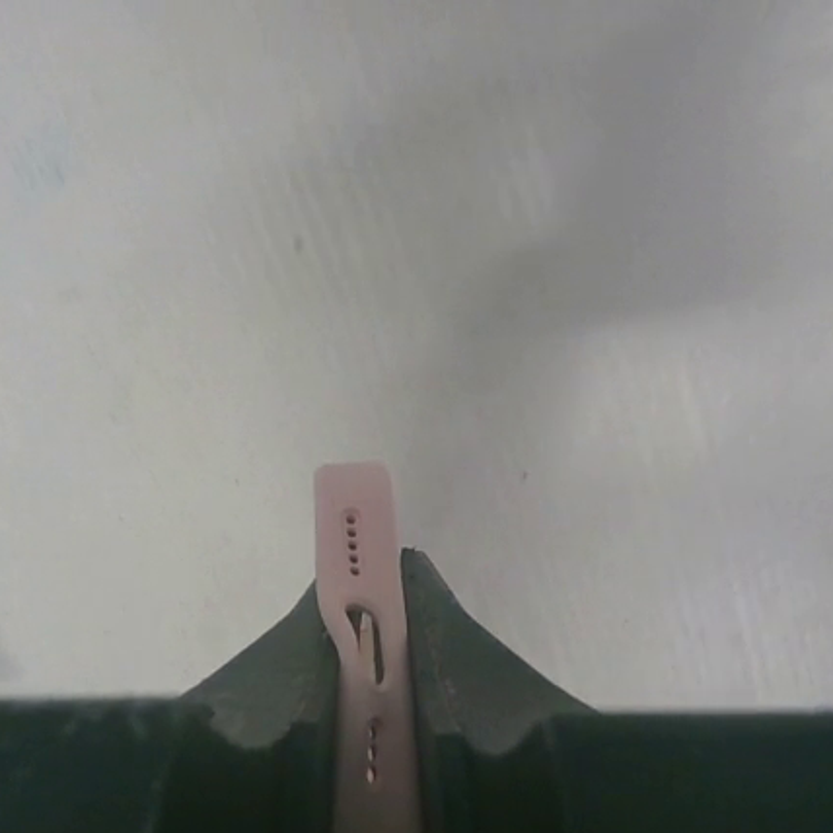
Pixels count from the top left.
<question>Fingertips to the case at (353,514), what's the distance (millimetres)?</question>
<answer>~35 millimetres</answer>
